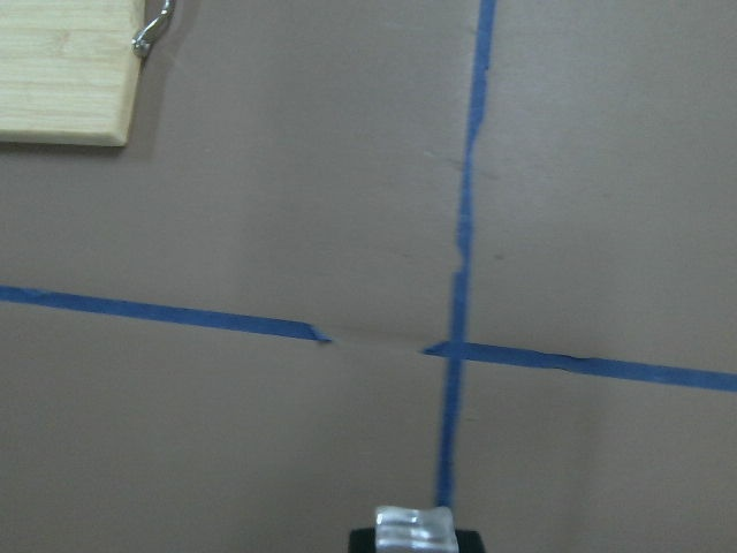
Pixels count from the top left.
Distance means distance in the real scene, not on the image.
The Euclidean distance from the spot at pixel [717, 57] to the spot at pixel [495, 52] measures 5.3 inches.
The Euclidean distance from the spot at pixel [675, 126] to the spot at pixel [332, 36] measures 8.7 inches.
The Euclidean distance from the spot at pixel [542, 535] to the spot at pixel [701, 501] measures 3.4 inches.
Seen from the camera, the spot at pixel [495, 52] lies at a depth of 13.3 inches.
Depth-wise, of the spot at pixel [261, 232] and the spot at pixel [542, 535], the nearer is the spot at pixel [542, 535].
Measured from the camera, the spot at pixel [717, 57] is 12.8 inches away.
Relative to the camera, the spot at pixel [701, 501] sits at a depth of 11.1 inches.
